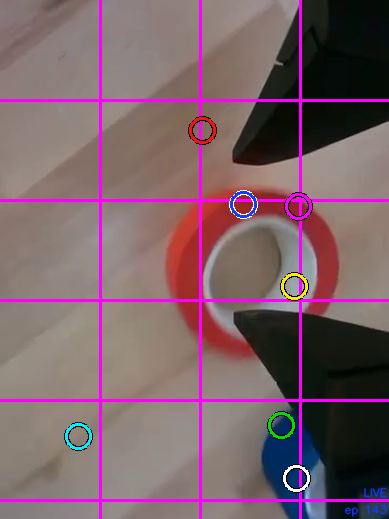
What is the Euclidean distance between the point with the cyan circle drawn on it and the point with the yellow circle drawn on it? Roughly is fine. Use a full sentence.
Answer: The real-world distance between the point with the cyan circle drawn on it and the point with the yellow circle drawn on it is approximately 5 inches.
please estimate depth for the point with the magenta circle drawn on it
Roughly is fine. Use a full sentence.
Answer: The camera sees the point with the magenta circle drawn on it at a depth of 6 inches.
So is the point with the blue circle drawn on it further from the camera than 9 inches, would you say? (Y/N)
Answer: N.
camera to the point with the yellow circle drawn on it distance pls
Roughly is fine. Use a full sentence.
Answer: The camera sees the point with the yellow circle drawn on it at a depth of 6 inches.
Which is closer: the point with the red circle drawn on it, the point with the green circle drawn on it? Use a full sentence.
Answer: Of the point with the red circle drawn on it and the point with the green circle drawn on it, the shallower in depth is the point with the red circle drawn on it.
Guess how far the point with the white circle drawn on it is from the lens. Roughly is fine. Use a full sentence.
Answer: The depth at the point with the white circle drawn on it is 6 inches.
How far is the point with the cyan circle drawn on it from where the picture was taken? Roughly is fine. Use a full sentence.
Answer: From the lens, the point with the cyan circle drawn on it is about 6 inches away.
